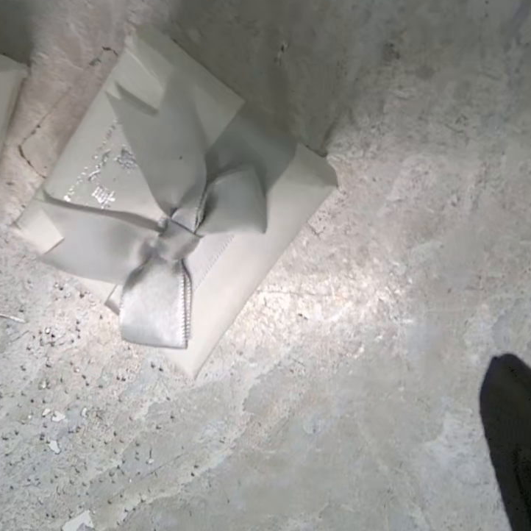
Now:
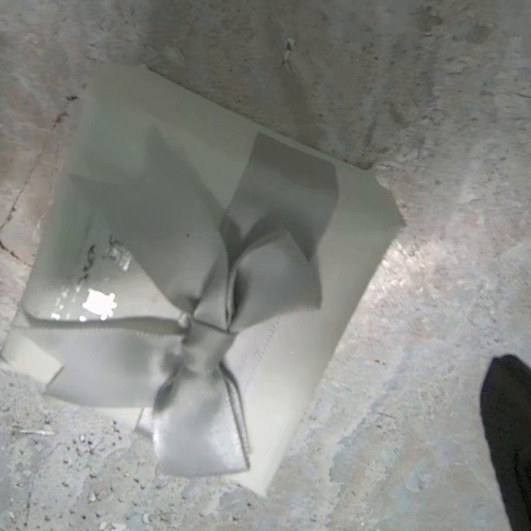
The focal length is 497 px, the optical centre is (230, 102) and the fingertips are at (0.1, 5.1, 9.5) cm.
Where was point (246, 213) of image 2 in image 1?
[226, 152]
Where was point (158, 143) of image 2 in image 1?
[175, 86]
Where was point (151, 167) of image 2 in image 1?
[166, 102]
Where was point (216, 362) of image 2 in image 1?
[180, 257]
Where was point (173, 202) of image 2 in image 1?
[176, 131]
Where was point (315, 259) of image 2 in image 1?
[267, 197]
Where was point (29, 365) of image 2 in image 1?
[37, 234]
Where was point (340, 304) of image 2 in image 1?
[278, 236]
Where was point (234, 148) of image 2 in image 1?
[228, 104]
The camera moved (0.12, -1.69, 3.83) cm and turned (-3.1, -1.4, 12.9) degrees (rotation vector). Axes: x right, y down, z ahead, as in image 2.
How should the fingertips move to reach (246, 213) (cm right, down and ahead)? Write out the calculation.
In image 1: (226, 152)
Lens distortion: small
Corrected for the turn = (226, 152) rotated by (3.1, 1.4, -12.9) degrees = (246, 123)
Disparity in y = 123 - 213 = -90 px
Pixels from centre = 123 - 102 = 21 px
Depth = (focal length * move down - pixels from centre * move ahead) / disparity = (497 * (-1.69) - 21 * 3.83) / (-90) = (-839.93 - 80.43) / (-90) = -920.36 / (-90) = 10.2 cm
Right of the camera ≈ 0.3 cm
Down from the camera ≈ 2.1 cm
From the fingertips = (right, down, depth) - fingertips = (0.3, 2.1, 10.2) - (0.1, 5.1, 9.5) = (0.2, -3.0, 0.7) cm
Between the fingers? no
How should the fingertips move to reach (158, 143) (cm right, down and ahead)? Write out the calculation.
In image 1: (175, 86)
Lens distortion: small
Corrected for the turn = (175, 86) rotated by (3.1, 1.4, -12.9) degrees = (182, 71)
Disparity in y = 71 - 143 = -72 px
Pixels from centre = 71 - 102 = -31 px
Depth = (focal length * move down - pixels from centre * move ahead) / disparity = (497 * (-1.69) - (-31) * 3.83) / (-72) = (-839.93 - (-118.73)) / (-72) = -721.2 / (-72) = 10.0 cm
Right of the camera = (x - centre x) * depth / focal length = (158 - 230) * 10.0 / 497 = -1.4 cm
Down from the camera = (y - centre y) * depth / focal length = (143 - 102) * 10.0 / 497 = 0.8 cm
From the fingertips = (right, down, depth) - fingertips = (-1.4, 0.8, 10.0) - (0.1, 5.1, 9.5) = (-1.5, -4.3, 0.5) cm
Between the fingers? no
